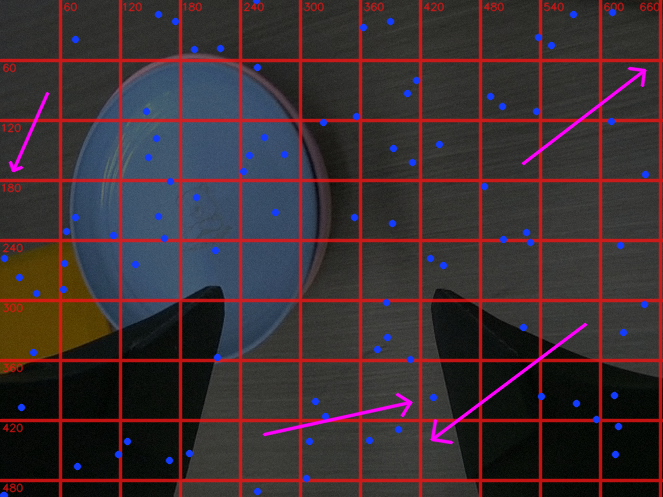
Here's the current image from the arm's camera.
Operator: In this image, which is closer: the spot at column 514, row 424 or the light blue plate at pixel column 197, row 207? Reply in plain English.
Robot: The spot at column 514, row 424 is closest.
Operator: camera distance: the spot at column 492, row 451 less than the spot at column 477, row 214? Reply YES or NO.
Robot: YES
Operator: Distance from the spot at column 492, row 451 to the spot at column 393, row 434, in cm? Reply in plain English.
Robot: roughly 23 centimeters
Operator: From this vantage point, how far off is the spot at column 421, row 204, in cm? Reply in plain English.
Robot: 28 centimeters, roughly.
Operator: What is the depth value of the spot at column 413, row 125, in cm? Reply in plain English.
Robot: About 28 centimeters.
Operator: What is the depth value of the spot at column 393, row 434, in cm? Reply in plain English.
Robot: Maybe 31 centimeters.
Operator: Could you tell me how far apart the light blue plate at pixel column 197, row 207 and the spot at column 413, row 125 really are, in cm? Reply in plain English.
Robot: Roughly 17 centimeters.
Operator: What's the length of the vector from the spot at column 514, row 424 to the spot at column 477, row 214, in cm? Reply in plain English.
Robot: About 21 centimeters apart.
